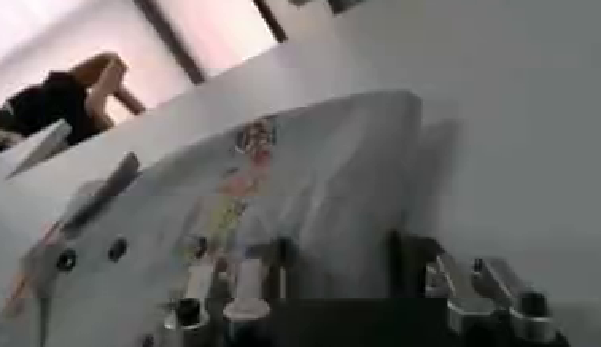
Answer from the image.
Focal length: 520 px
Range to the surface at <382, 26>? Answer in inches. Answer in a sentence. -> The z-distance from the camera to the surface at <382, 26> is 18.8 inches.
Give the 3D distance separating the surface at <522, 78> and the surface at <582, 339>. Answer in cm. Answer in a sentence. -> Measured point to point, the surface at <522, 78> and the surface at <582, 339> are 16.9 centimetres apart.
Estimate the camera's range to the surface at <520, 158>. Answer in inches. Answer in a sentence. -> The surface at <520, 158> has a depth from the camera of 9.3 inches.
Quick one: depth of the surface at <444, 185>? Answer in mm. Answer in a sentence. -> The camera sees the surface at <444, 185> at a depth of 253 millimetres.
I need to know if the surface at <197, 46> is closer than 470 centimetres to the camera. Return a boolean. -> True
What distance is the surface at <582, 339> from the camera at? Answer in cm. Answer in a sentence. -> The distance from the camera to the surface at <582, 339> is 15.9 centimetres.
